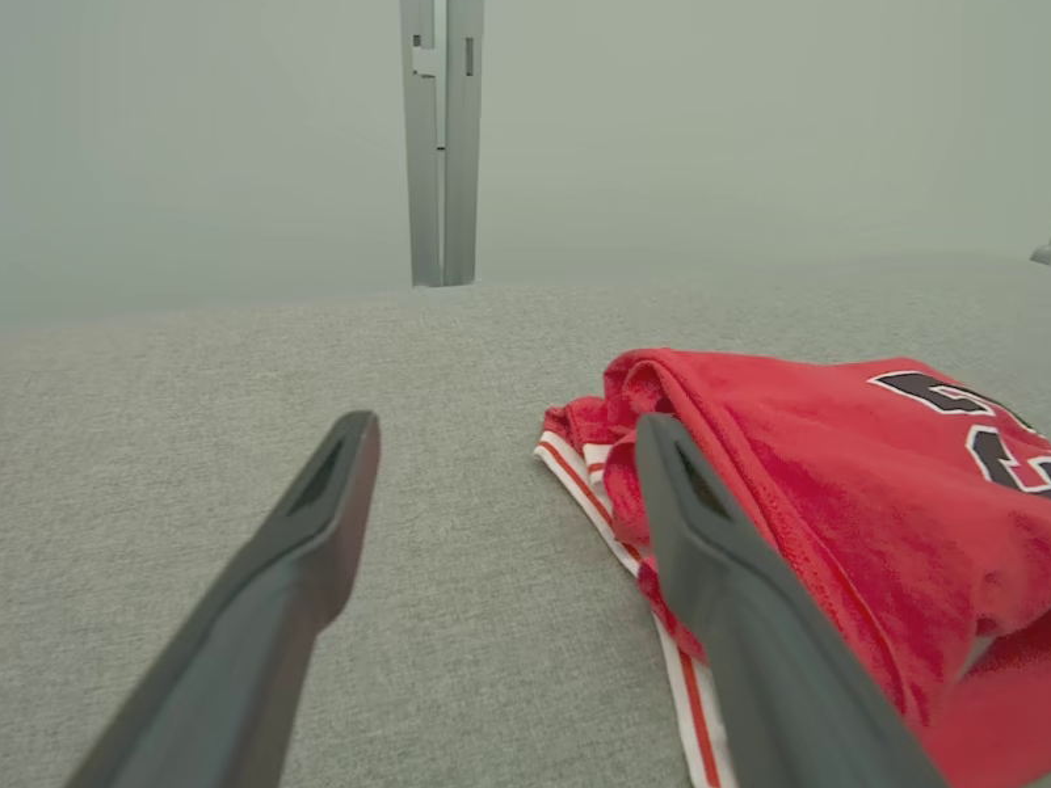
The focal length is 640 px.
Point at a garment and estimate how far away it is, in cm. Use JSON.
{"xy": [957, 542], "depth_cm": 17.1}
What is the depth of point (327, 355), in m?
0.351
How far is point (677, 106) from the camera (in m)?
0.717
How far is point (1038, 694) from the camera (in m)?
0.194
